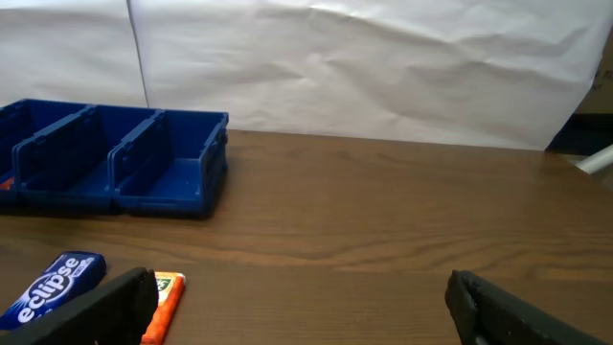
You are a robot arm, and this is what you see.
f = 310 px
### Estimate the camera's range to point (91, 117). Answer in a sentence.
The estimated depth of point (91, 117) from the camera is 43.7cm.

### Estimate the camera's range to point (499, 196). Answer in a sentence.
The estimated depth of point (499, 196) from the camera is 47.9cm.

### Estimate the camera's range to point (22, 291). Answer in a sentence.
The estimated depth of point (22, 291) from the camera is 27.6cm.

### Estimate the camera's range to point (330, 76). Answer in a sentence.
The estimated depth of point (330, 76) from the camera is 56.1cm.

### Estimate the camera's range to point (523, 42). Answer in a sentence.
The estimated depth of point (523, 42) from the camera is 53.6cm.

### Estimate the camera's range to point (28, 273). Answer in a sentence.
The estimated depth of point (28, 273) from the camera is 29.2cm.

